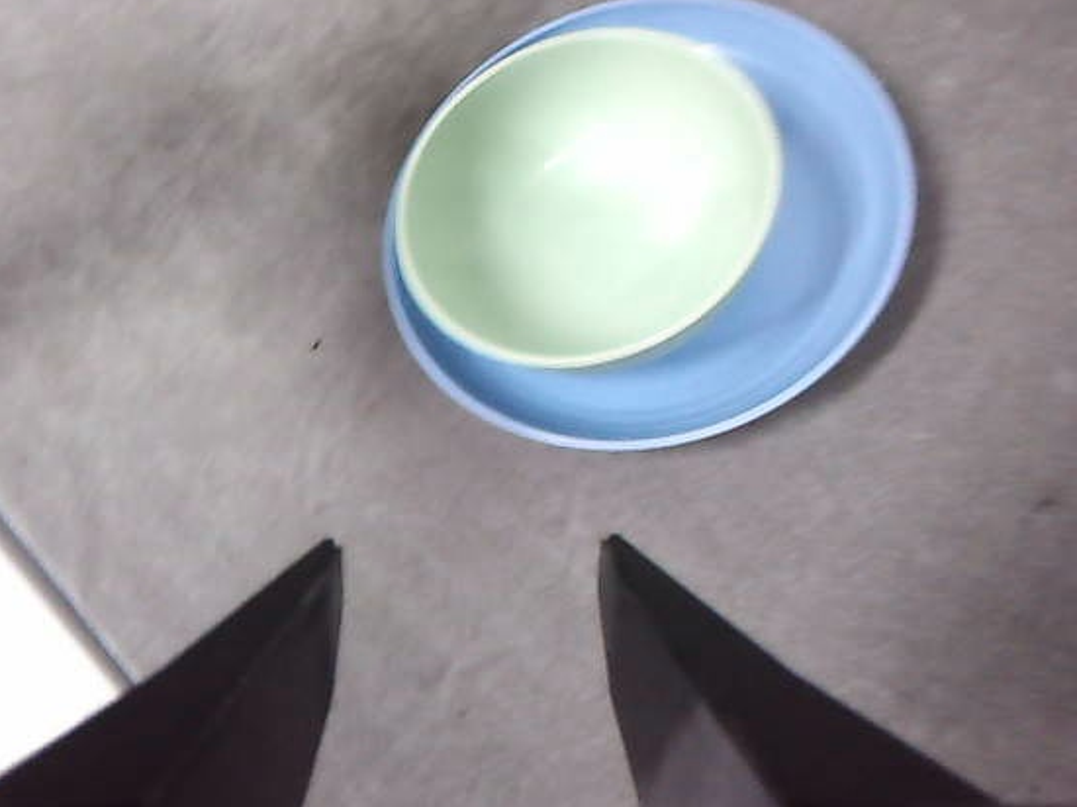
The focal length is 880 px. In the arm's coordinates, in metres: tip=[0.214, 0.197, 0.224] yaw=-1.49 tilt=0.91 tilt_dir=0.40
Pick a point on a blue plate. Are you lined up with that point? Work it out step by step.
Blue plate: pixel (823, 279)
Where the gripper would land if lowered straight down: (690, 710)
Error right in the picture ≈ 0.064 m
Error up in the picture ≈ 0.144 m
Picture right, in the arm's axes = (cos(yaw), sin(yaw)) = (cos(-1.49), sin(-1.49)) = (0.081, -0.997)
Picture up, in the arm's axes = (-sin(yaw), cos(yaw)) = (0.997, 0.081)
Move = error right × picture right + error up × picture up = 0.064 × (0.081, -0.997) + 0.144 × (0.997, 0.081) = (0.149, -0.052) m
New position = tip + move = (0.214, 0.197) + (0.149, -0.052) = (0.363, 0.145) m
Length of the move = √(0.149² + (-0.052)²) = 0.158 m
Lined up (within 0.02 m)? 0.158 ≥ 0.02, so no
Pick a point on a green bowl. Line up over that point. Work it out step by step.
Green bowl: pixel (588, 192)
Where the gripper would land if lowered straight down: (690, 710)
Error right in the picture ≈ -0.019 m
Error up in the picture ≈ 0.200 m
Picture right, in the arm's axes = (cos(yaw), sin(yaw)) = (cos(-1.49), sin(-1.49)) = (0.081, -0.997)
Picture up, in the arm's axes = (-sin(yaw), cos(yaw)) = (0.997, 0.081)
Move = error right × picture right + error up × picture up = -0.019 × (0.081, -0.997) + 0.200 × (0.997, 0.081) = (0.198, 0.035) m
New position = tip + move = (0.214, 0.197) + (0.198, 0.035) = (0.412, 0.232) m
Length of the move = √(0.198² + 0.035²) = 0.201 m
Lined up before moving (within 0.02 m)? 0.201 ≥ 0.02, so no
